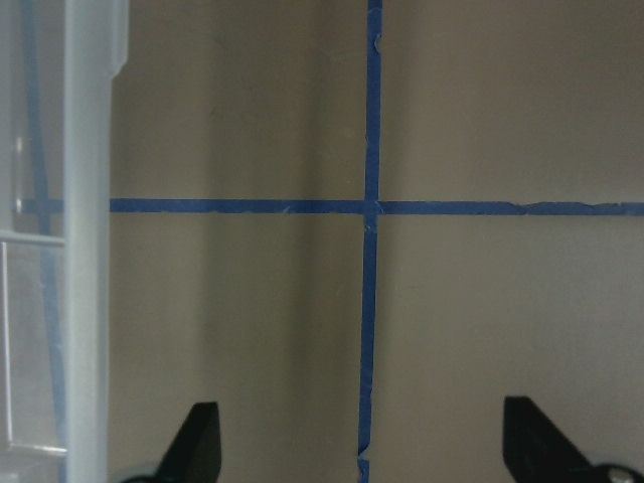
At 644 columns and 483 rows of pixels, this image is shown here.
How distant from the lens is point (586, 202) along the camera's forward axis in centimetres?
34.6

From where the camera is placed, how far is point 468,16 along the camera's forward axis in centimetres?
32.2

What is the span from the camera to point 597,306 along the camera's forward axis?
0.36 metres

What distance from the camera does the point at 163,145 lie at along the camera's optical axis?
333 mm

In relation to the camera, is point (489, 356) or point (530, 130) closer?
point (530, 130)

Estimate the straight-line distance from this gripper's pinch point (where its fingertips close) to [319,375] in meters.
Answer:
0.21

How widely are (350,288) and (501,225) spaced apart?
0.12 m

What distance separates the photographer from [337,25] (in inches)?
12.68

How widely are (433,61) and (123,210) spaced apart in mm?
245

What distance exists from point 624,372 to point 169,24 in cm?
42.8

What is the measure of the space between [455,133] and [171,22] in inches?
8.33

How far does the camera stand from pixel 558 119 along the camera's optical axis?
0.34m

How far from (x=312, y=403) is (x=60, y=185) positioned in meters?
0.25

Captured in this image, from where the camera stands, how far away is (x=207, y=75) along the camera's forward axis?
0.33 metres

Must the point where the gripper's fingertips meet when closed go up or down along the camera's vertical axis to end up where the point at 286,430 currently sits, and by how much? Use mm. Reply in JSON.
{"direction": "down", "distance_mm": 92}

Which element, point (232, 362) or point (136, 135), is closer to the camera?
point (136, 135)

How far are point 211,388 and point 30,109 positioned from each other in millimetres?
242

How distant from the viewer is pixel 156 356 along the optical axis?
35.9cm

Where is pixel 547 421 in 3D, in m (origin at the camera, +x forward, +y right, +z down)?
(0.128, 0.061, 0.049)

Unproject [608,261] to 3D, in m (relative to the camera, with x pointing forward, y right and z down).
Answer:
(0.353, 0.215, 0.015)

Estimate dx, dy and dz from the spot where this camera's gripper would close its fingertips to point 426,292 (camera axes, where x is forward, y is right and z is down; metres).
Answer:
(0.195, 0.066, -0.019)

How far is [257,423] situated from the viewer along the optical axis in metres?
0.37

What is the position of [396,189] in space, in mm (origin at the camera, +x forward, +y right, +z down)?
(342, 53, -38)

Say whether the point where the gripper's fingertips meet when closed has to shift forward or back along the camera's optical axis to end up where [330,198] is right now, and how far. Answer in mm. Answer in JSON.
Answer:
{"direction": "forward", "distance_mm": 182}
